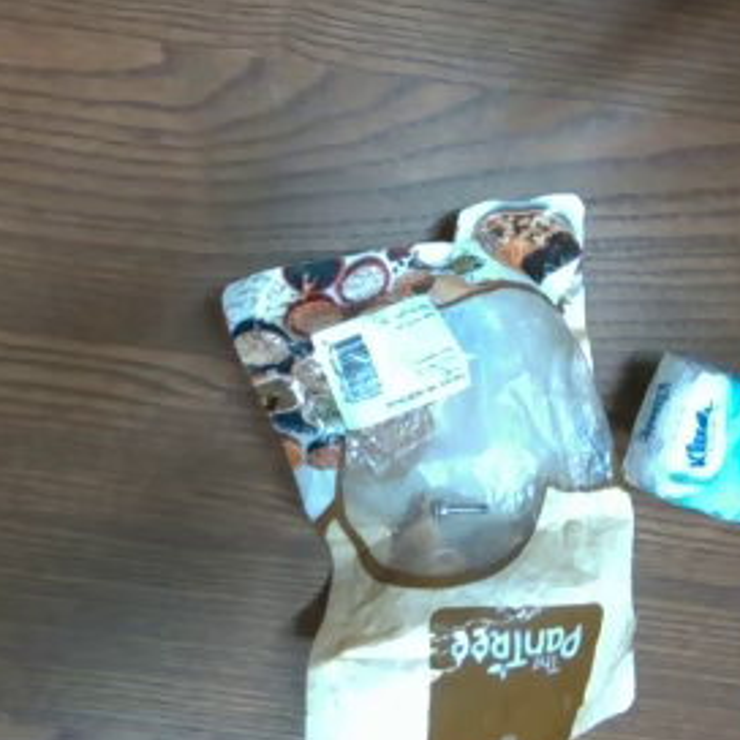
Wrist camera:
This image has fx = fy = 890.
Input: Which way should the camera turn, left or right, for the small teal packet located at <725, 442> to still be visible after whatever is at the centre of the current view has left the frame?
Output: Right
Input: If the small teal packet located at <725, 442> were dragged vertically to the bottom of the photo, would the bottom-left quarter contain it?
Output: No
